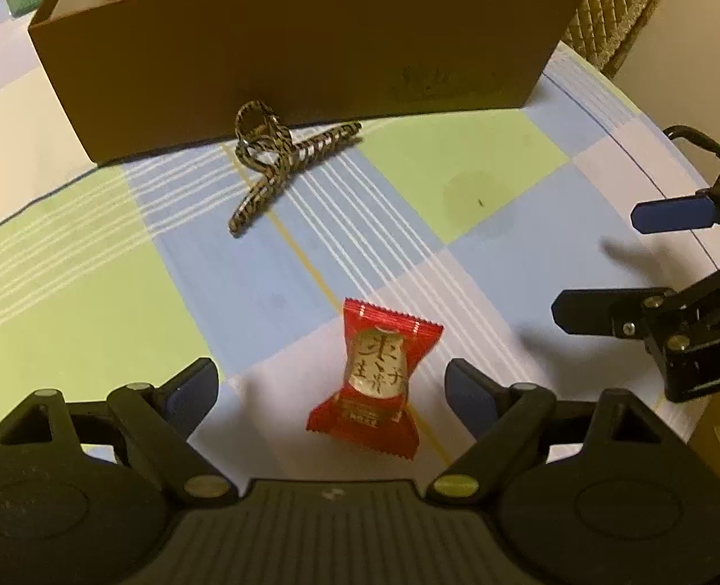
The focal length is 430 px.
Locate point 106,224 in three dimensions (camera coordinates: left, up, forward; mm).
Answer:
(159, 41, 231)

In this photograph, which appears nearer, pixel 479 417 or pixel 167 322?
pixel 479 417

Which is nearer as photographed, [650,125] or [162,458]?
[162,458]

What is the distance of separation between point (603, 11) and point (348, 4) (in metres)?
0.73

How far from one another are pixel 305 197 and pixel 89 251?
141 mm

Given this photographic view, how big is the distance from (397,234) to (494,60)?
0.15 meters

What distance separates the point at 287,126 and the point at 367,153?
59 millimetres

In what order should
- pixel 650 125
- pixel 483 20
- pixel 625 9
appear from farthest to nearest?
pixel 625 9 → pixel 650 125 → pixel 483 20

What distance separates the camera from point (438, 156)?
282 millimetres

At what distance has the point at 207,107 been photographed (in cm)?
23.3

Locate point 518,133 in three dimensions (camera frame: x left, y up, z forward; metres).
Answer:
(-0.128, 0.124, 0.305)

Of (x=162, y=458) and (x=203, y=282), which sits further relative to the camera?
(x=203, y=282)

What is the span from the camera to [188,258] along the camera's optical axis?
231mm

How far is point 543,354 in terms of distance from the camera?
0.776 feet

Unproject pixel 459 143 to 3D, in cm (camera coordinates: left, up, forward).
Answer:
(-7.4, 10.7, 29.1)

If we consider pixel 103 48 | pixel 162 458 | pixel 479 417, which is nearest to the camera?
pixel 162 458

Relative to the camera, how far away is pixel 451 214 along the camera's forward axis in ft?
0.87

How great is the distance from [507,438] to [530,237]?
8.58 inches

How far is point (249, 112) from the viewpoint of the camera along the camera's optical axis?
0.786 ft

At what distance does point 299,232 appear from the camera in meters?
0.25

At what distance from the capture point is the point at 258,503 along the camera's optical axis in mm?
58

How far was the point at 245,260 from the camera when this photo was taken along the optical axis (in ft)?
0.77

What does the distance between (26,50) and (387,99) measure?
377 mm
